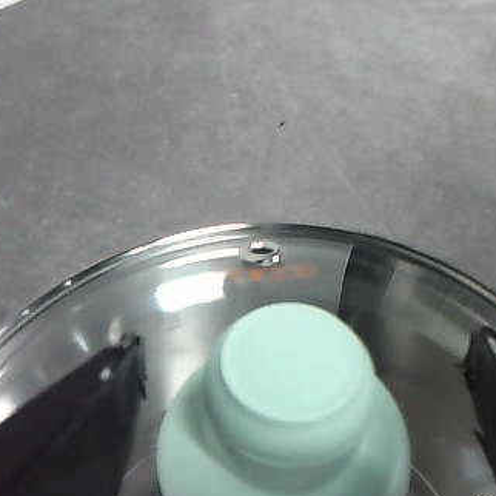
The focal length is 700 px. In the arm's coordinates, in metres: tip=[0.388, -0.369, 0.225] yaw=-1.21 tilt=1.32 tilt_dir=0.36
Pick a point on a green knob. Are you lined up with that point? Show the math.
Green knob: pixel (285, 424)
Going straight down, the gripper lands at: (314, 361)
Offset right in the picture ≈ -0.004 m
Offset up in the picture ≈ -0.011 m
Picture right, in the arm's axes = (cos(yaw), sin(yaw)) = (cos(-1.21), sin(-1.21)) = (0.353, -0.936)
Picture up, in the arm's axes = (-sin(yaw), cos(yaw)) = (0.936, 0.353)
Move = offset right · picture right + offset up · picture up = -0.004 · (0.353, -0.936) + (-0.011) · (0.936, 0.353) = (-0.012, 0.000) m
New position = tip + move = (0.388, -0.369) + (-0.012, 0.000) = (0.376, -0.369) m
Length of the move = √((-0.012)² + 0.000²) = 0.012 m
Lined up (within 0.02 m)? 0.012 < 0.02, so yes
